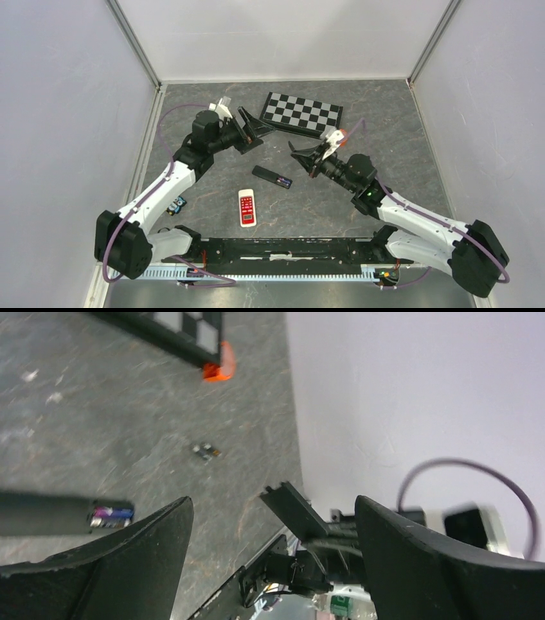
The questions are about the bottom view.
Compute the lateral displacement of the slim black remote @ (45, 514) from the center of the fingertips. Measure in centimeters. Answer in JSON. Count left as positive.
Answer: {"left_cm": 21.5}
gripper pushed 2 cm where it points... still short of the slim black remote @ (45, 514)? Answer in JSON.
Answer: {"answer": true}
